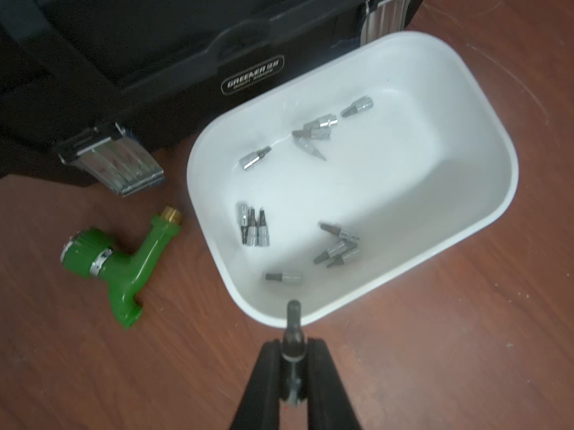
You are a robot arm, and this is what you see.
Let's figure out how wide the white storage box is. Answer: approx. 0.166 m
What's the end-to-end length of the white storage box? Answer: approx. 0.255 m
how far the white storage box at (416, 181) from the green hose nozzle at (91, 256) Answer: approx. 0.309 m
